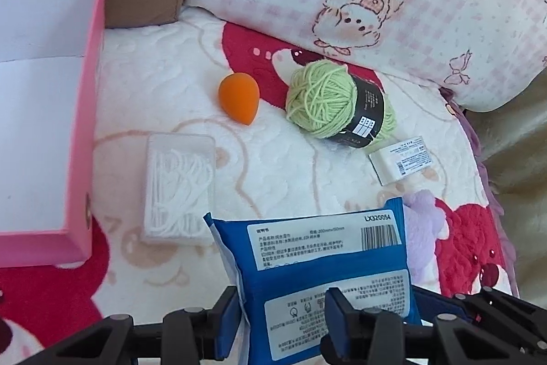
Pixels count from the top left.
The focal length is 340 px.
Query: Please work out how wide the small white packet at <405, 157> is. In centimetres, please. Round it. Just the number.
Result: 4
